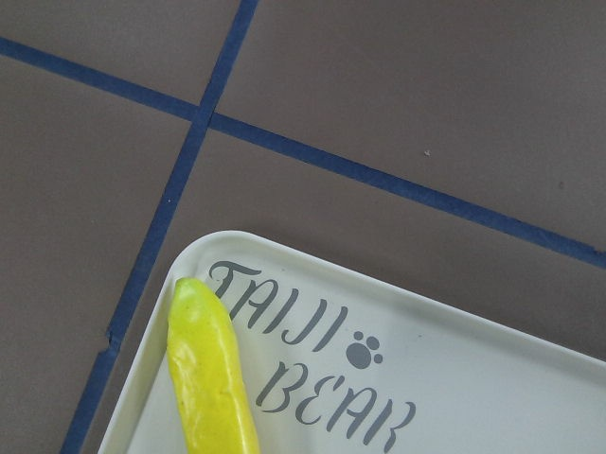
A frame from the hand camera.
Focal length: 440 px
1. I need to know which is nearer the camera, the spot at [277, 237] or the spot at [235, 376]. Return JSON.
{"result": "spot at [235, 376]"}
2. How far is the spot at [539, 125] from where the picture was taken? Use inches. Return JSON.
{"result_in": 10.0}
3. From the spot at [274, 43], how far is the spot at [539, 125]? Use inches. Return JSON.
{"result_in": 6.3}
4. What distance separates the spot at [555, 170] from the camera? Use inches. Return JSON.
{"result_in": 9.9}
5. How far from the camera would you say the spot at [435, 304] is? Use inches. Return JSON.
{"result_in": 9.3}
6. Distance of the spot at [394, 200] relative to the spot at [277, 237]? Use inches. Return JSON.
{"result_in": 2.7}
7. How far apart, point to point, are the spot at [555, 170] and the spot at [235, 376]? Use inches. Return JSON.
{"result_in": 8.2}
